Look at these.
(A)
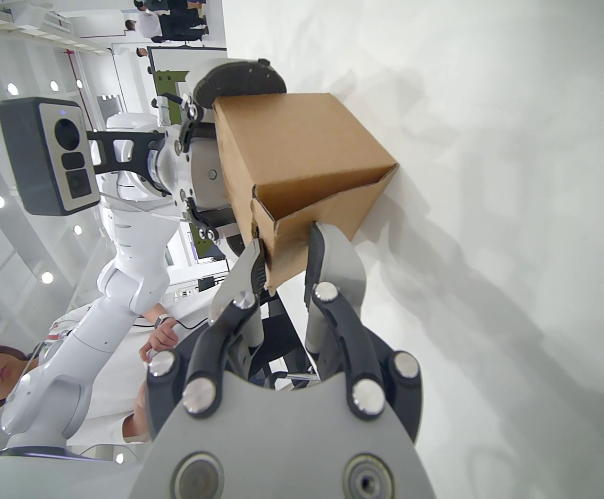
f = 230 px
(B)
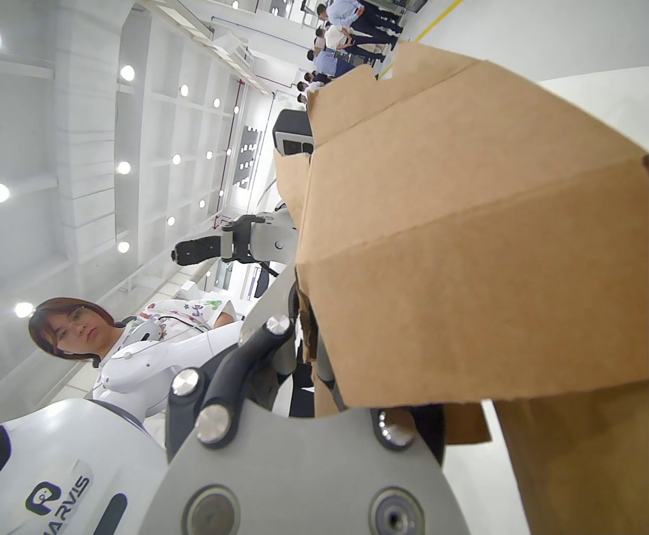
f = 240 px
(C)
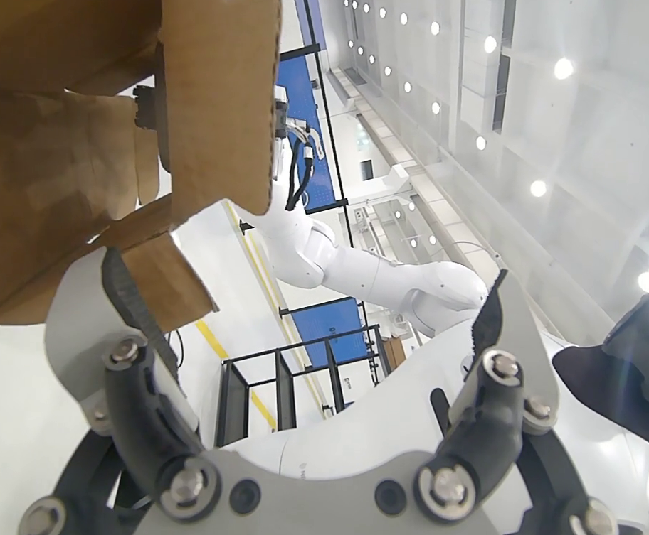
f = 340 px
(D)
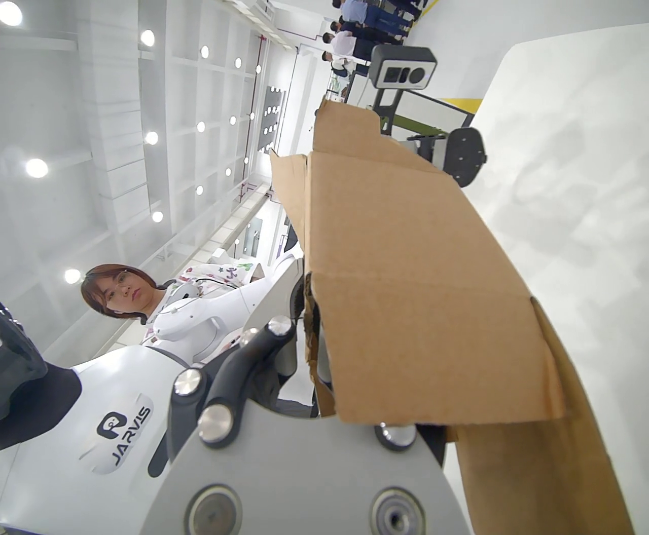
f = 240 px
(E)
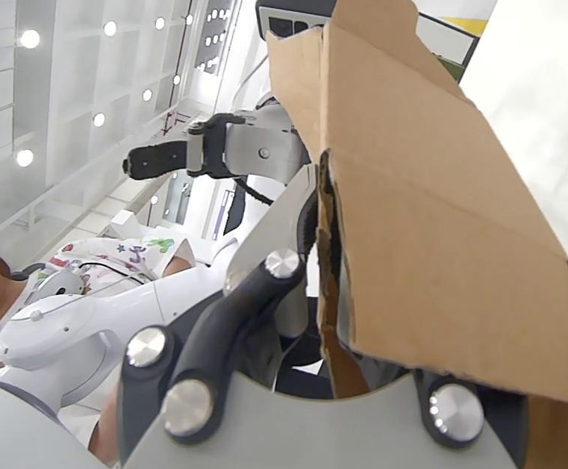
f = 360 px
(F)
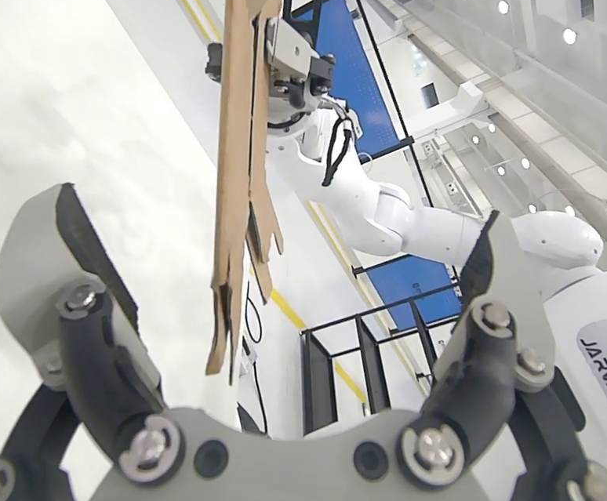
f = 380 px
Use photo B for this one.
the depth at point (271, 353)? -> Approx. 2.9 inches
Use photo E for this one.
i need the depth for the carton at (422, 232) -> Approx. 3.2 inches
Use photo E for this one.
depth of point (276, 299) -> Approx. 3.2 inches
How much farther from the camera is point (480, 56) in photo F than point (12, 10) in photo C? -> 215.4 inches
